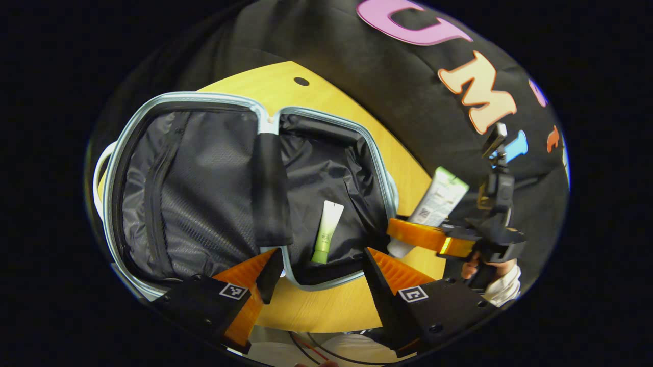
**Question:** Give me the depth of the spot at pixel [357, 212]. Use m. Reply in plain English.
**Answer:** The distance between the lens and the spot at pixel [357, 212] is 0.324 m.

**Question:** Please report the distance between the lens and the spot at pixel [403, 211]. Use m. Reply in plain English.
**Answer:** By my estimate, the spot at pixel [403, 211] is 0.465 m from the camera.

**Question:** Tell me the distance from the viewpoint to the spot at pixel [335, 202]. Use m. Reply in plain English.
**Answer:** The spot at pixel [335, 202] has a depth from the camera of 0.306 m.

